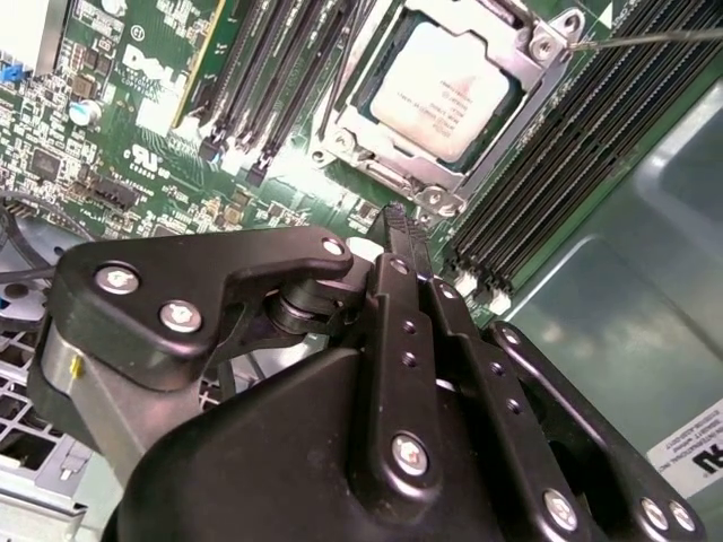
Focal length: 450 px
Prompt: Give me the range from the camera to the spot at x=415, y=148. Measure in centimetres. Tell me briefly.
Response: Close to 18.3cm.

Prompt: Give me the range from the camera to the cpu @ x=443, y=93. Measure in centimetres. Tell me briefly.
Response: Close to 17.1cm.

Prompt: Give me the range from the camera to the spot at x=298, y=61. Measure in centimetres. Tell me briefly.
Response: Close to 17.1cm.

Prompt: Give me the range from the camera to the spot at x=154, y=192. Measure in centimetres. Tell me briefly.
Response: Close to 20.3cm.

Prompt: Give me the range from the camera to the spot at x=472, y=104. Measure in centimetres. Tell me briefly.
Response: Close to 17.3cm.

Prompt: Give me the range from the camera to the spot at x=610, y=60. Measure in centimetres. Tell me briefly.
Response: Close to 17.0cm.

